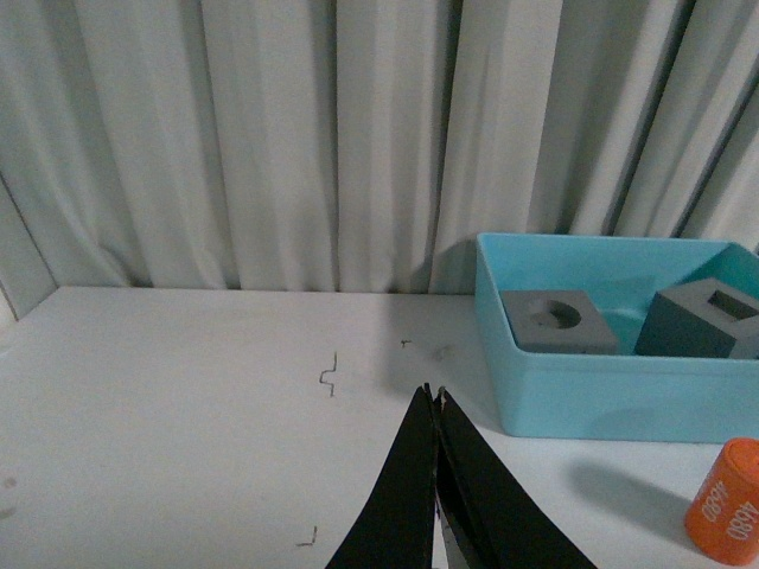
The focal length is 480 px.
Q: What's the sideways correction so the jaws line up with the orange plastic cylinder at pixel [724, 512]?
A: Roughly 0.227 m right for the orange plastic cylinder at pixel [724, 512].
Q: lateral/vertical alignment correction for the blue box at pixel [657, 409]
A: Go 0.229 m right and 0.218 m down.
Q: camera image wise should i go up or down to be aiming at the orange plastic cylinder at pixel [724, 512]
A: Should be down.
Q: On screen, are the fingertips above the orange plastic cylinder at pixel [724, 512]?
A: Yes.
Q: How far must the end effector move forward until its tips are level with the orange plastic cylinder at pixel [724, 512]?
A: 0.124 m from the fingertips.
